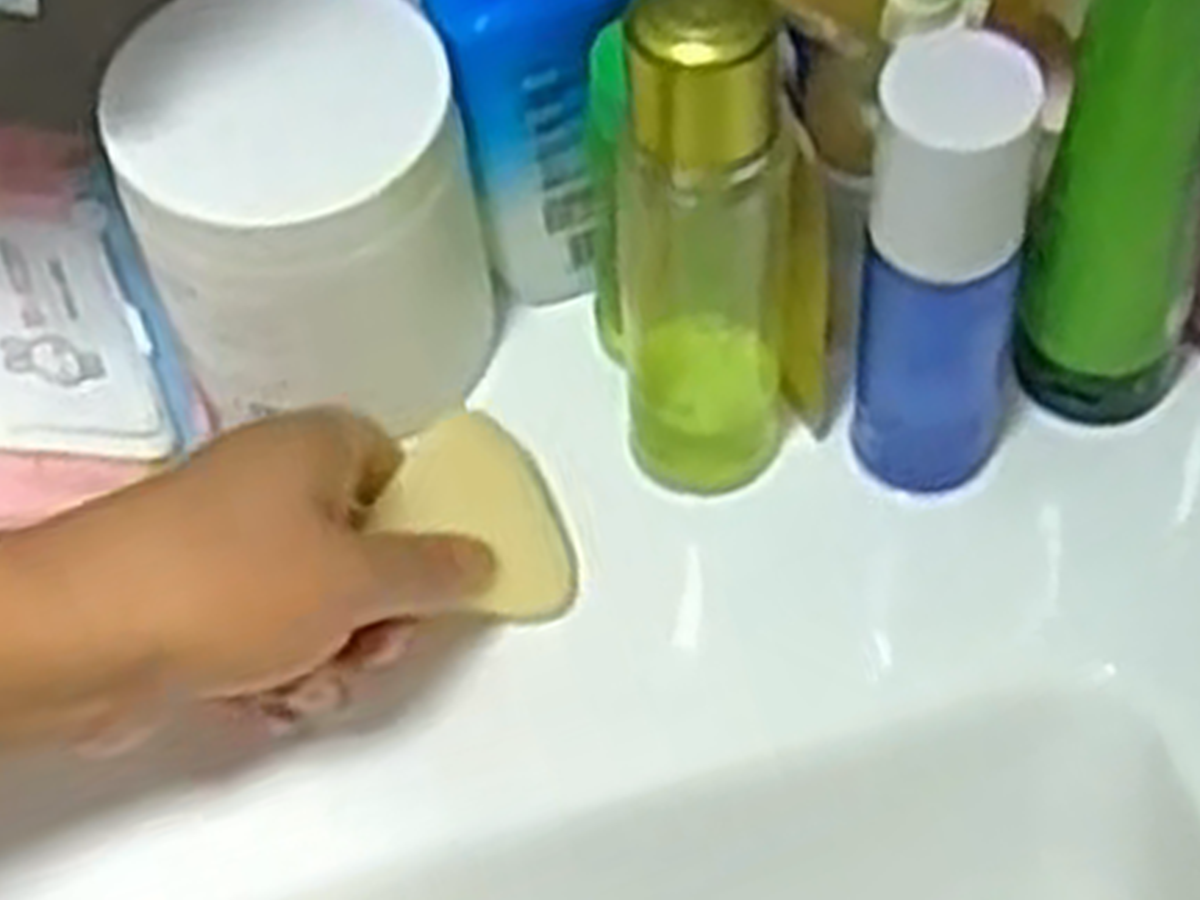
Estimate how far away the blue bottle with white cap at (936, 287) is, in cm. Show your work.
Opposite edges: (967, 27), (924, 494)
True span ≈ 12.2 cm
Apparent span = √((967 - 924)² + (494 - 27)²) = 469 px
Focal length ≈ 2160 px
Depth = focal length · true span / apparent span = 2160 · 12.2 / 469 = 56.2 cm
